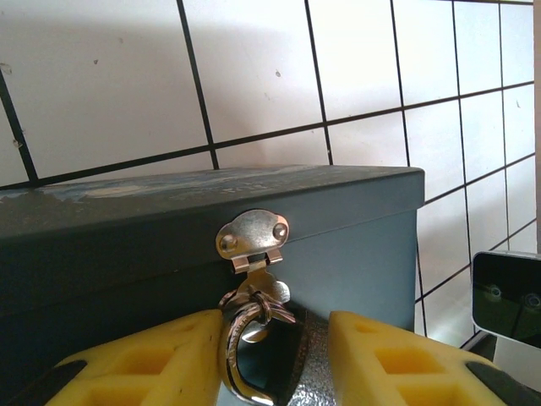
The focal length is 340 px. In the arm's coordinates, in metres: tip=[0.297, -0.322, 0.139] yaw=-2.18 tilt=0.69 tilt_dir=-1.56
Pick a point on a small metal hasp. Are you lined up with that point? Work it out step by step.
Small metal hasp: pixel (252, 238)
Where the gripper would land if lowered vertically: (269, 324)
Gap right in the image ≈ -0.006 m
Gap up in the image ≈ 0.025 m
Image right, in the arm's axes = (cos(yaw), sin(yaw)) = (cos(-2.18), sin(-2.18)) = (-0.572, -0.820)
Image up, in the arm's axes = (-sin(yaw), cos(yaw)) = (0.820, -0.572)
Move = gap right · image right + gap up · image up = -0.006 · (-0.572, -0.820) + 0.025 · (0.820, -0.572) = (0.024, -0.009) m
New position = tip + move = (0.297, -0.322) + (0.024, -0.009) = (0.321, -0.331) m
Distance to move = √(0.024² + (-0.009)²) = 0.026 m
Lined up (within 0.02 m)? 0.026 ≥ 0.02, so no
